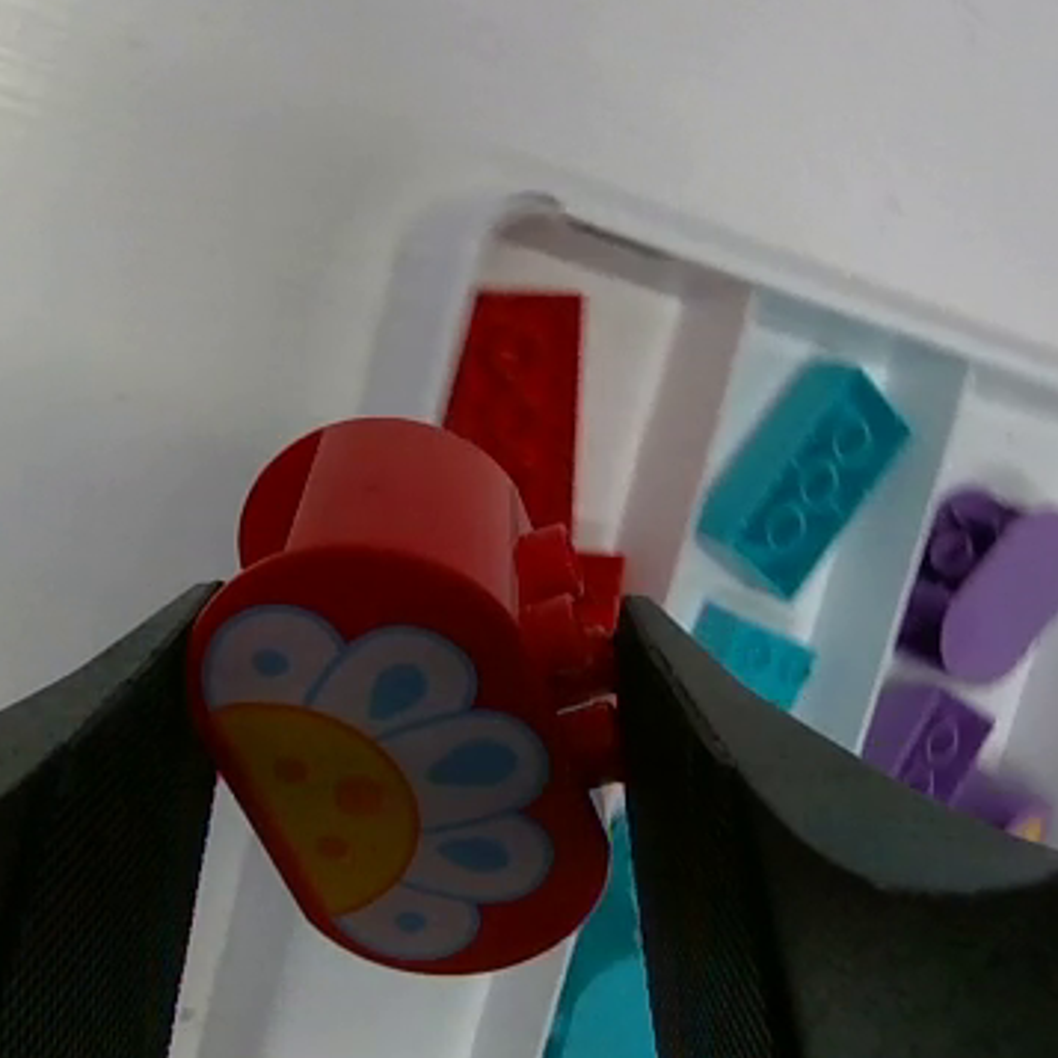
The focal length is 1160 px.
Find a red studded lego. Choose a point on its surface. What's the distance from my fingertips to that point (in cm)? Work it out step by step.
Where the fingertips would meet: pixel (420, 608), depth ~ 14.9 cm
Red studded lego: pixel (395, 653), depth ~ 12.0 cm
Forward = object depth - fingertip depth = 12.0 - 14.9 = -2.9 cm
Right of the fingertips ~ -0.1 cm
Down from the fingertips ~ 0.1 cm
Total distance = sqrt(forward**2 + right**2 + down**2) = sqrt((-2.9)**2 + (-0.1)**2 + 0.1**2) = 2.9 cm
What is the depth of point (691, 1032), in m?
0.084
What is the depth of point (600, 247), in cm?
29.6
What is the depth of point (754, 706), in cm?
10.2
